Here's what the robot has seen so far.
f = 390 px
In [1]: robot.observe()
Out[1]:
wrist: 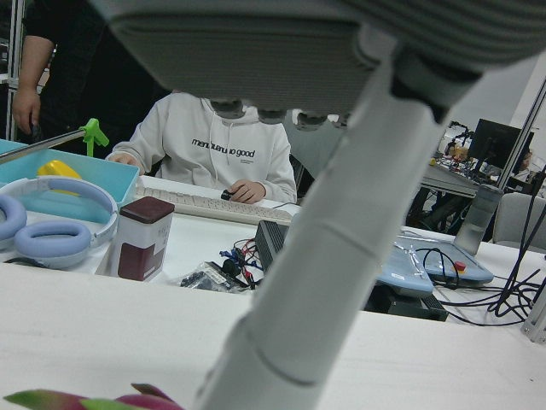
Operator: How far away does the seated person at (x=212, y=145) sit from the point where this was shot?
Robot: 139.7cm
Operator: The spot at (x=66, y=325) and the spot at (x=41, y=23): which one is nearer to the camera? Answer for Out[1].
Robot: The spot at (x=66, y=325)
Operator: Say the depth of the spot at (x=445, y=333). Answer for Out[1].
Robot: 63.3cm
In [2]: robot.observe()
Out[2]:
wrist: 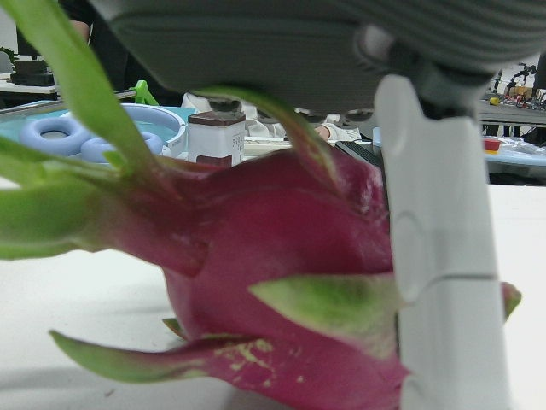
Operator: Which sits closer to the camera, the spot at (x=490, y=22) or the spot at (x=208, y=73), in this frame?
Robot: The spot at (x=490, y=22)
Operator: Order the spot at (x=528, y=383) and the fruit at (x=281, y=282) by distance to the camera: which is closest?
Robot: The fruit at (x=281, y=282)
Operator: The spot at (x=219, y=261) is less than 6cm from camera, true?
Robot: No
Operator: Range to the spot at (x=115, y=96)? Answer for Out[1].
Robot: 139.7cm
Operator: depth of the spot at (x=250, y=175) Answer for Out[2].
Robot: 11.0cm
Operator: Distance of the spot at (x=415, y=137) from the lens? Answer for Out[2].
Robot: 7.0cm
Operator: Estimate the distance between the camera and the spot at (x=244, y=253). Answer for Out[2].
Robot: 10.5cm
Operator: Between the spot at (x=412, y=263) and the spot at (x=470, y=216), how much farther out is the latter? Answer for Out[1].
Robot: 45.3cm
